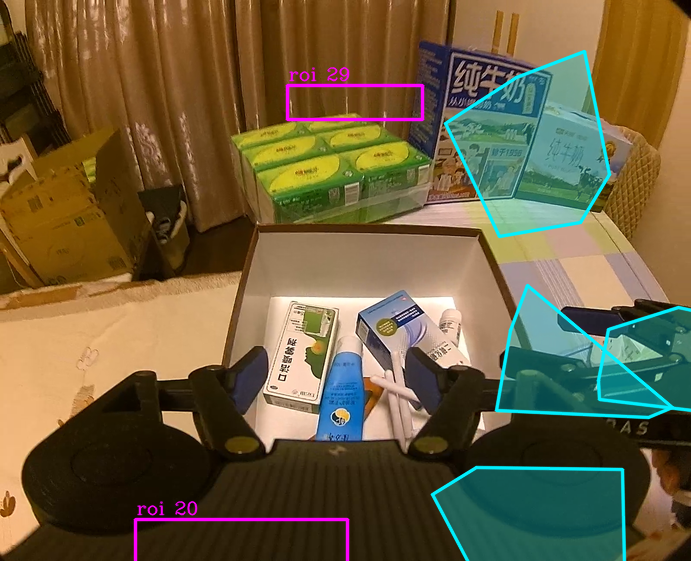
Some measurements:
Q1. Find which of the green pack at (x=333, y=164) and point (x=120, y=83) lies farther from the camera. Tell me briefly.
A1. Point (x=120, y=83) is further.

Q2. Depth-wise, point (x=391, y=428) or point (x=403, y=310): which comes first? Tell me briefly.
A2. Point (x=391, y=428) is the nearer one.

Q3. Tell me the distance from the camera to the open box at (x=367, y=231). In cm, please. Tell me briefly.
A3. Maybe 33.3 cm.

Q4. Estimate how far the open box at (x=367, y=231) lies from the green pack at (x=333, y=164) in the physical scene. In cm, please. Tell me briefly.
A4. Around 16.6 cm.

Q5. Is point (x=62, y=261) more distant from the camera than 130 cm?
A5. no

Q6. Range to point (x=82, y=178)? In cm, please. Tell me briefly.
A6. Estimated at 60.8 cm.

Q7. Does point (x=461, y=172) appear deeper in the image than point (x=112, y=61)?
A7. no

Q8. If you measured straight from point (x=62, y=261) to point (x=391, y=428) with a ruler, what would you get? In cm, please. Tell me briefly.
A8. approx 103.0 cm

